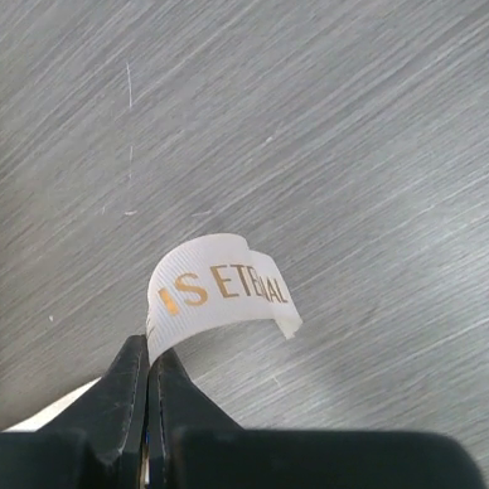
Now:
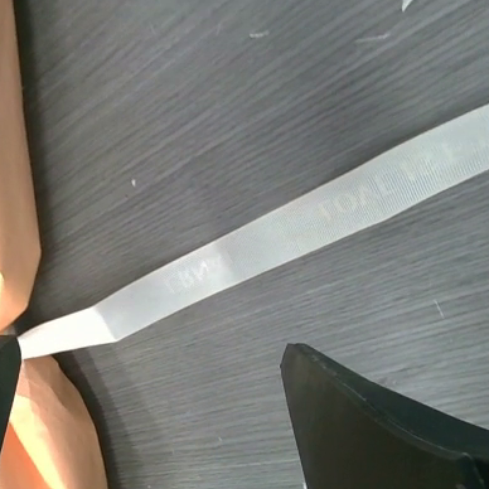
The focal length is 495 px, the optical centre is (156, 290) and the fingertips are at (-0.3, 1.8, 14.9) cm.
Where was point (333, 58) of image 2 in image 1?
[180, 226]
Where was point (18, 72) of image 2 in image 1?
out of view
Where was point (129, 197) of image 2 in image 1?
[48, 329]
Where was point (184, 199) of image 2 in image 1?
[91, 326]
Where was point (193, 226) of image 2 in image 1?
[100, 345]
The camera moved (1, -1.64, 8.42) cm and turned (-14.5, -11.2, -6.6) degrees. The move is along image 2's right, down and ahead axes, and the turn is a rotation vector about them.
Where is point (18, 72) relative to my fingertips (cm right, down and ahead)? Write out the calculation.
In image 1: out of view, so can't triangulate
Depth ≈ 25.8 cm
Right of the camera ≈ -7.3 cm
Down from the camera ≈ -11.5 cm
From the fingertips = (right, down, depth) - fingertips = (-7.3, -11.5, 25.8) - (-0.3, 1.8, 14.9) = (-7.0, -13.3, 10.9) cm
Is that point where the fingertips would close? no
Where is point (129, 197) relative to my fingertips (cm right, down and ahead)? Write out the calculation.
In image 1: (48, 329)
Lens distortion: small
Corrected for the turn = (48, 329) rotated by (14.5, 11.2, 6.6) degrees = (149, 196)
Disparity in x = 149 - 129 = 20 px
Pixels from centre = 149 - 156 = -7 px
Depth = (focal length · move right - pixels from centre · move ahead) / disparity = (495 · 1 - (-7) · 8.42) / 20 = (495 - (-58.94)) / 20 = 553.94 / 20 = 27.7 cm
Right of the camera = (x - centre x) · depth / focal length = (129 - 156) · 27.7 / 495 = -1.5 cm
Down from the camera = (y - centre y) · depth / focal length = (197 - 290) · 27.7 / 495 = -5.2 cm
From the fingertips = (right, down, depth) - fingertips = (-1.5, -5.2, 27.7) - (-0.3, 1.8, 14.9) = (-1.2, -7.0, 12.8) cm
Is that point where the fingertips would close? no
